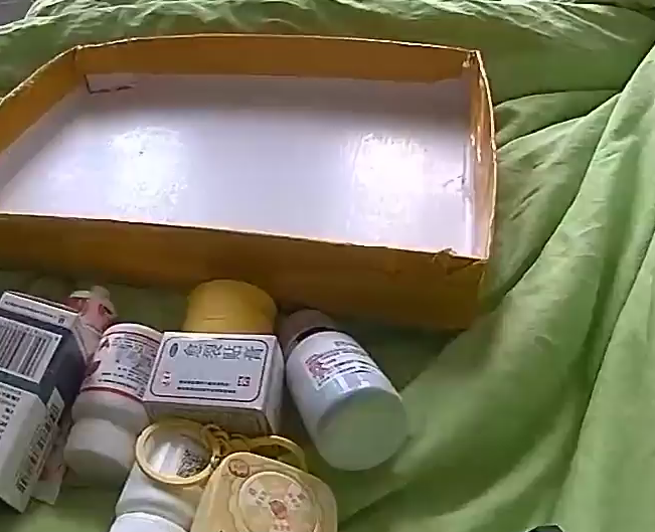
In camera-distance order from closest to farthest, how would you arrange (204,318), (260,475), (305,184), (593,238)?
1. (260,475)
2. (204,318)
3. (593,238)
4. (305,184)

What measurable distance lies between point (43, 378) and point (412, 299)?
14.8 cm

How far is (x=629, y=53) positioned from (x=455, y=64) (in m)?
0.150

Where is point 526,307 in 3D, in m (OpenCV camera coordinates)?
(0.086, 0.016, 0.256)

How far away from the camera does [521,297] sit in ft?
0.870

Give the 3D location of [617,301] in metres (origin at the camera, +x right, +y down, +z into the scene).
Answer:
(0.136, 0.012, 0.267)

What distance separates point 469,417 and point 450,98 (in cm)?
26.6

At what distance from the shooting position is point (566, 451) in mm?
229

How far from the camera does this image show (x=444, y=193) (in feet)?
1.129

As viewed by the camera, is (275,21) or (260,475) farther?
(275,21)

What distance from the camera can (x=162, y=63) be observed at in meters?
0.453

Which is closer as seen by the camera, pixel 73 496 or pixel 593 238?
pixel 73 496

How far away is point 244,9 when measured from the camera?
0.466m

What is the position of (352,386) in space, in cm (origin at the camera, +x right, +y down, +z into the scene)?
(0.8, 3.9, 19.9)

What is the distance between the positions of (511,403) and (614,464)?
0.047 metres

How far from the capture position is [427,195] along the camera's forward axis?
34.2 centimetres

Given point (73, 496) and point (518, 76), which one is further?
point (518, 76)

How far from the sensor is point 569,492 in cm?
20.8

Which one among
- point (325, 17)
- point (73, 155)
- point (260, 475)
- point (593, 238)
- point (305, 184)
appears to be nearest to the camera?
point (260, 475)

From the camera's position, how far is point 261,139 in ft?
1.286

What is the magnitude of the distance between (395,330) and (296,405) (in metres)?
0.072

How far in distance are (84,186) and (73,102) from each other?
0.418 ft

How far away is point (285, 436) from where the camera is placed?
8.67 inches
